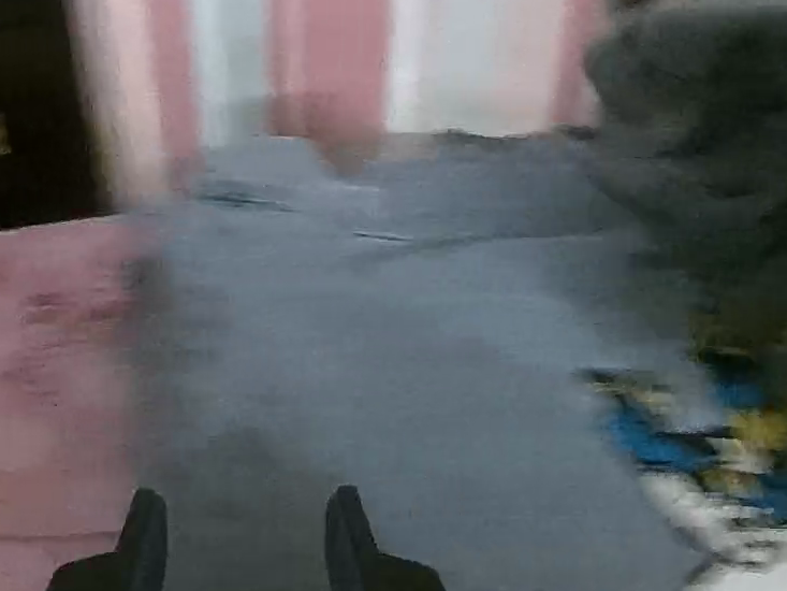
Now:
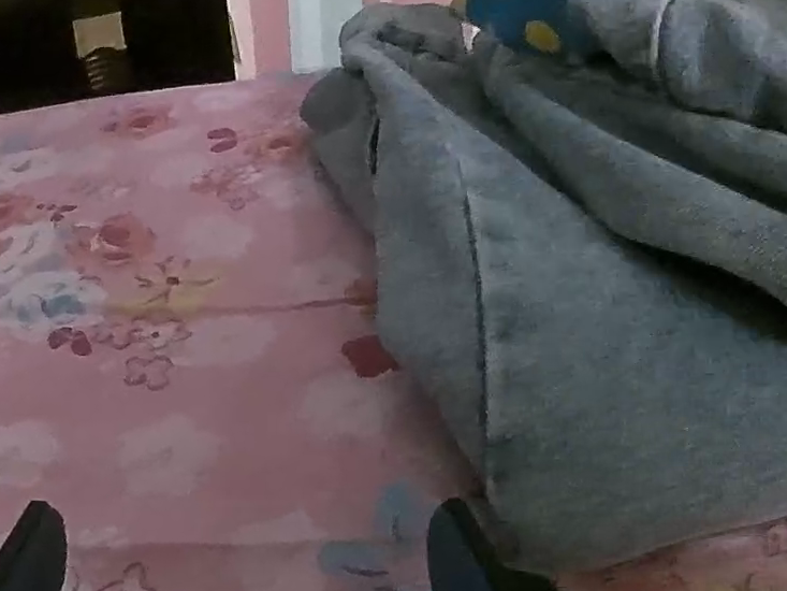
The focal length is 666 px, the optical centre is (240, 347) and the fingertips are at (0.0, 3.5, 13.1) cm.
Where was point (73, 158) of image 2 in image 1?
out of view
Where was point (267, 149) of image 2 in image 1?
[87, 324]
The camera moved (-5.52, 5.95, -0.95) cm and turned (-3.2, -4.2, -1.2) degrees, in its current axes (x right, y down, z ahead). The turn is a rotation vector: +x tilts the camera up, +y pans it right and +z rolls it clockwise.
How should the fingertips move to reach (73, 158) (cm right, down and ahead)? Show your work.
Match in image 1: out of view, so can't triangulate
Depth: about 29.3 cm
Right of the camera: about -7.7 cm
Down from the camera: about -8.7 cm
Offset = (right, down, depth) - fingertips = (-7.7, -8.7, 29.3) - (0.0, 3.5, 13.1) = (-7.7, -12.2, 16.2) cm
Between the fingers? no
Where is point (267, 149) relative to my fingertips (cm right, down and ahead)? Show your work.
Match in image 1: (87, 324)
Lens distortion: small
Without the rotation = (87, 324) rotated by (3.2, 4.2, 1.2) degrees = (138, 285)
Disparity in y = 285 - 149 = 136 px
Pixels from centre = 285 - 347 = -62 px
Depth = (focal length * move down - pixels from centre * move ahead) / disparity = (666 * 5.95 - (-62) * (-0.95)) / 136 = (3962.7 - 58.9) / 136 = 3903.8 / 136 = 28.7 cm
Right of the camera: about 1.2 cm
Down from the camera: about -8.8 cm
Offset = (right, down, depth) - fingertips = (1.2, -8.8, 28.7) - (0.0, 3.5, 13.1) = (1.2, -12.3, 15.6) cm
Between the fingers? no
